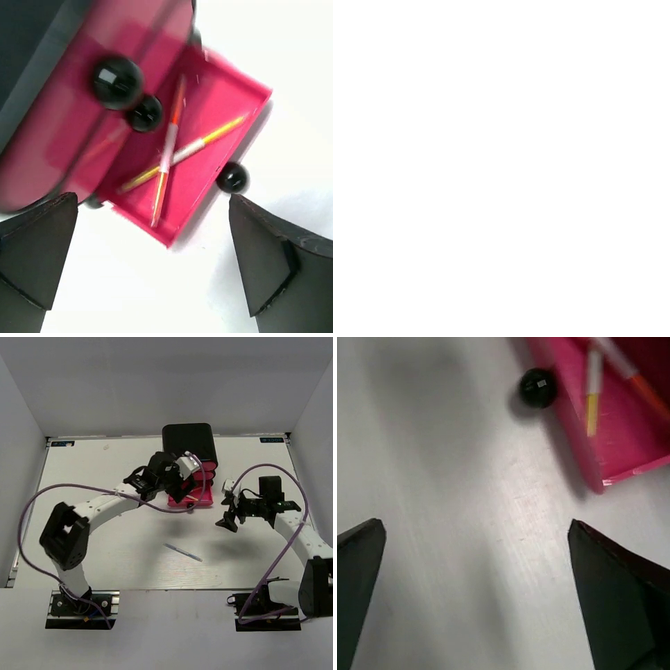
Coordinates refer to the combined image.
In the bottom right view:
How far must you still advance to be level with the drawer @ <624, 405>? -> For the fingertips to be even with the drawer @ <624, 405>, the arm must advance 14.9 centimetres.
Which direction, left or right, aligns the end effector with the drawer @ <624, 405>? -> To reach the drawer @ <624, 405>, the hand has to go right.
